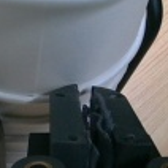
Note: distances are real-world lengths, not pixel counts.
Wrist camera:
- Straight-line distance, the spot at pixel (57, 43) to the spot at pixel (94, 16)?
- 0.5 inches.
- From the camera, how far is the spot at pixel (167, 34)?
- 12.7 inches.
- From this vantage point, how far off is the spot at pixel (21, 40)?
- 3.5 inches.
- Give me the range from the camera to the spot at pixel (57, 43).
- 3.7 inches.
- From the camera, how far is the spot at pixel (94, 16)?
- 3.5 inches.
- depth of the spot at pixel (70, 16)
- 3.4 inches.
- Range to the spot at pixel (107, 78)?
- 4.0 inches.
